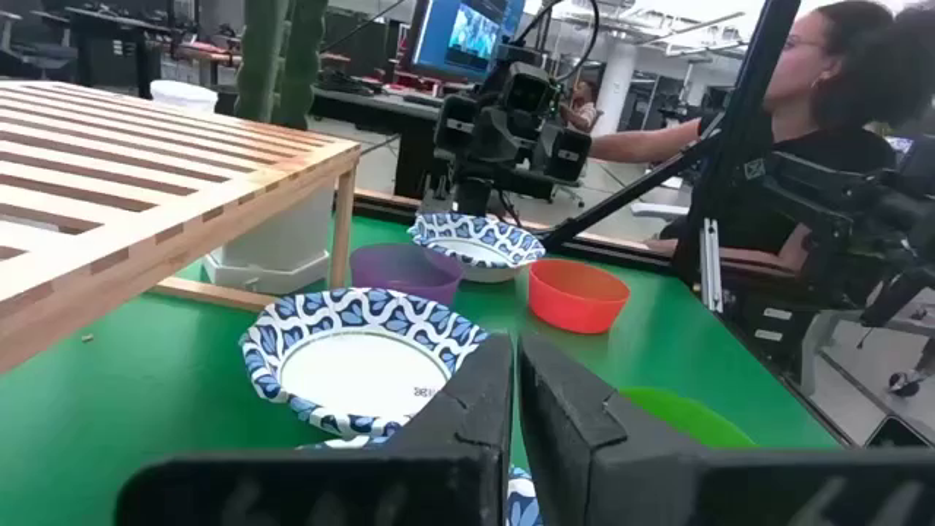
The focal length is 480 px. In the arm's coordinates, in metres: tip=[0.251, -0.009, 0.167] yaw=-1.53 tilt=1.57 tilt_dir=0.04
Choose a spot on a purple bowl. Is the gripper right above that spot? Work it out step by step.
Purple bowl: pixel (401, 268)
Where the gripper would land: below the picture
Gap right in the picture ≈ -0.062 m
Gap up in the picture ≈ 0.410 m
Picture right, in the arm's axes = (cos(yaw), sin(yaw)) = (cos(-1.53), sin(-1.53)) = (0.041, -0.999)
Picture up, in the arm's axes = (-sin(yaw), cos(yaw)) = (0.999, 0.041)
Move = gap right * picture right + gap up * picture up = -0.062 * (0.041, -0.999) + 0.410 * (0.999, 0.041) = (0.407, 0.079) m
Target = tip + move = (0.251, -0.009) + (0.407, 0.079) = (0.658, 0.070) m
Distance to move = sqrt(0.407^2 + 0.079^2) = 0.415 m
Lined up (within 0.02 m)? 0.415 >= 0.02, so no
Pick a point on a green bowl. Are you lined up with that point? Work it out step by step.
Green bowl: pixel (680, 411)
Where the gripper would land: below the picture
Gap right in the picture ≈ 0.169 m
Gap up in the picture ≈ 0.186 m
Picture right, in the arm's axes = (cos(yaw), sin(yaw)) = (cos(-1.53), sin(-1.53)) = (0.041, -0.999)
Picture up, in the arm's axes = (-sin(yaw), cos(yaw)) = (0.999, 0.041)
Move = gap right * picture right + gap up * picture up = 0.169 * (0.041, -0.999) + 0.186 * (0.999, 0.041) = (0.193, -0.161) m
Target = tip + move = (0.251, -0.009) + (0.193, -0.161) = (0.444, -0.170) m
Distance to move = sqrt(0.193^2 + (-0.161)^2) = 0.251 m
Lined up (within 0.02 m)? 0.251 >= 0.02, so no
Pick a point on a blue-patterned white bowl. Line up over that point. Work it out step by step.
Blue-patterned white bowl: pixel (355, 351)
Where the gripper would land: below the picture
Gap right in the picture ≈ -0.077 m
Gap up in the picture ≈ 0.256 m
Picture right, in the arm's axes = (cos(yaw), sin(yaw)) = (cos(-1.53), sin(-1.53)) = (0.041, -0.999)
Picture up, in the arm's axes = (-sin(yaw), cos(yaw)) = (0.999, 0.041)
Move = gap right * picture right + gap up * picture up = -0.077 * (0.041, -0.999) + 0.256 * (0.999, 0.041) = (0.253, 0.087) m
Target = tip + move = (0.251, -0.009) + (0.253, 0.087) = (0.504, 0.078) m
Distance to move = sqrt(0.253^2 + 0.087^2) = 0.268 m
Lined up before moving (within 0.02 m)? 0.268 >= 0.02, so no
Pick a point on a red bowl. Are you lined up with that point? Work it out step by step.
Red bowl: pixel (573, 307)
Where the gripper would land: below the picture
Gap right in the picture ≈ 0.131 m
Gap up in the picture ≈ 0.374 m
Picture right, in the arm's axes = (cos(yaw), sin(yaw)) = (cos(-1.53), sin(-1.53)) = (0.041, -0.999)
Picture up, in the arm's axes = (-sin(yaw), cos(yaw)) = (0.999, 0.041)
Move = gap right * picture right + gap up * picture up = 0.131 * (0.041, -0.999) + 0.374 * (0.999, 0.041) = (0.379, -0.116) m
Target = tip + move = (0.251, -0.009) + (0.379, -0.116) = (0.630, -0.125) m
Distance to move = sqrt(0.379^2 + (-0.116)^2) = 0.396 m
Lined up (within 0.02 m)? 0.396 >= 0.02, so no
